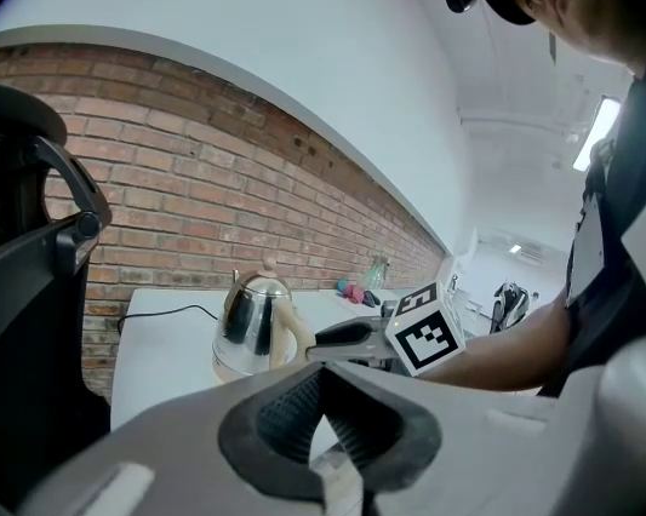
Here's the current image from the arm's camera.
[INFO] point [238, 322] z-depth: 269 millimeters.
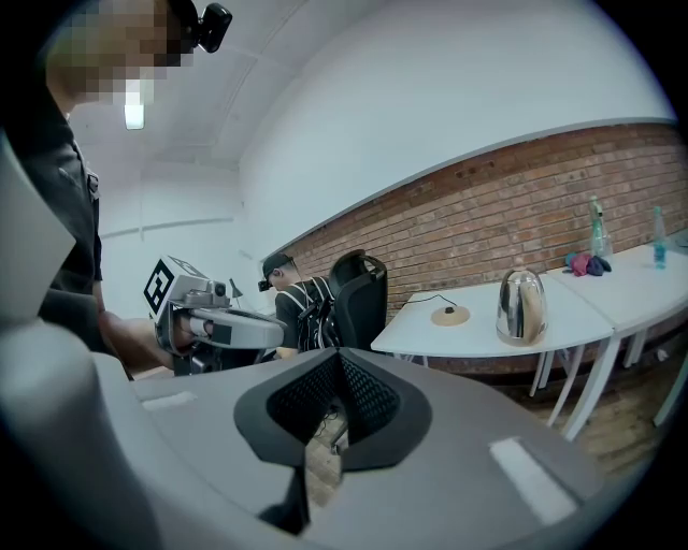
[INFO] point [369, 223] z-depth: 1172 millimeters.
